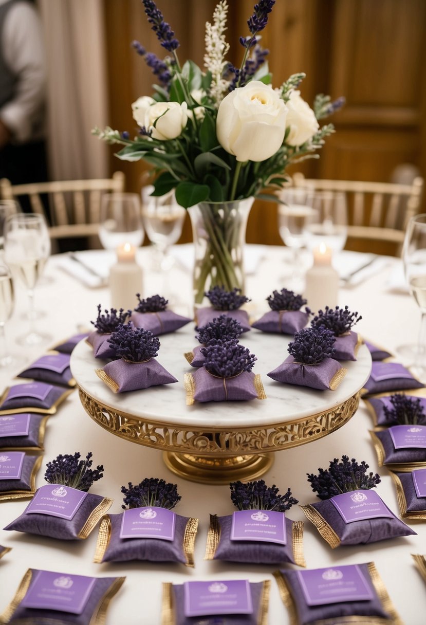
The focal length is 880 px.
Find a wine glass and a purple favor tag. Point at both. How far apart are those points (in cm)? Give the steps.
Wine glass: pixel (26, 260), depth ≈ 139.8 cm
Purple favor tag: pixel (334, 585), depth ≈ 86.3 cm
Offset in the image plane ≈ 54.3 cm
Depth offset = 139.8 - 86.3 = 53.5 cm
Straight-line distance = √(offset in the image plane² + depth offset²) = √(54.3² + 53.5²) = 76.2 cm
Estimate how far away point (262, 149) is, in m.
1.168
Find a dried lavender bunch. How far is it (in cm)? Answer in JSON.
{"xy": [342, 478], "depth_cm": 98.8}
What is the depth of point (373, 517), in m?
0.935
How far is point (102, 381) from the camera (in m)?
1.048
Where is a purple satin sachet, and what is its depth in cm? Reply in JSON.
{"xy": [134, 375], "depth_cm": 102.1}
